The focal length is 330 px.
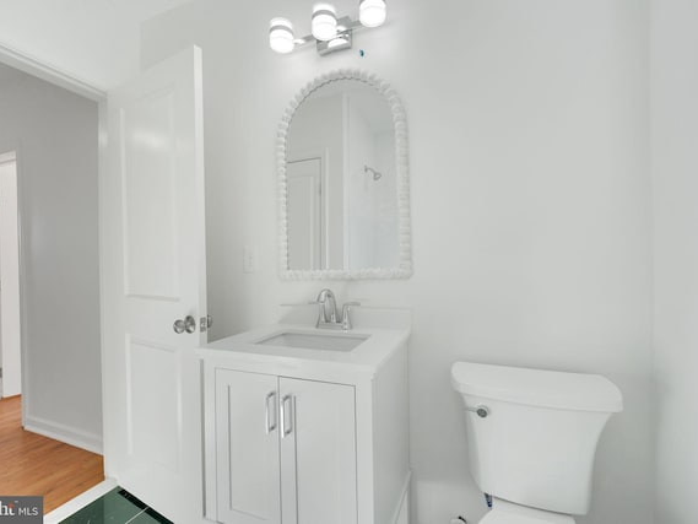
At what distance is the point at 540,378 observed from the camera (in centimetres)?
104

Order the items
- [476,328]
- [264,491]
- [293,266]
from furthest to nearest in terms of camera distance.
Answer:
[293,266] → [476,328] → [264,491]

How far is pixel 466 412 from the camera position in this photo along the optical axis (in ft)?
3.54

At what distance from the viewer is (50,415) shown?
2.23 metres

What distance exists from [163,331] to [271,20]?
4.92ft

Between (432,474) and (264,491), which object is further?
(432,474)

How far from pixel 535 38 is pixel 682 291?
0.95 meters

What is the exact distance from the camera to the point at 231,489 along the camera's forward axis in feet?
3.66

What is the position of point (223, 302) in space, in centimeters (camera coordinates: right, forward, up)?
(-65, 171, -21)

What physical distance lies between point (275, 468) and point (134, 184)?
1.36 m

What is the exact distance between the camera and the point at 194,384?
1.30 m

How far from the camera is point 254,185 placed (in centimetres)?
163

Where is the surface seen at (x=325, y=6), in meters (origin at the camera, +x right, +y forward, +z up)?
(-0.09, 1.30, 1.01)

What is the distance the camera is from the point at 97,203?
203cm

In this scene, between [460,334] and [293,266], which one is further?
[293,266]

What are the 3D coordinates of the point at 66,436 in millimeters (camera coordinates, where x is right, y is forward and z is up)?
(-1842, 2163, -1137)

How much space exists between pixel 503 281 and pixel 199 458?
1.35 metres

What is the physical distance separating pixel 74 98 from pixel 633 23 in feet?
9.30

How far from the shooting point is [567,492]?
939 millimetres

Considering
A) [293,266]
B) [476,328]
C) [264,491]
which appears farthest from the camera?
[293,266]

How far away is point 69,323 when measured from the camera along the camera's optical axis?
2.14m

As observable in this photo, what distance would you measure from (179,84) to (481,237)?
135cm

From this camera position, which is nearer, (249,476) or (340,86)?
(249,476)
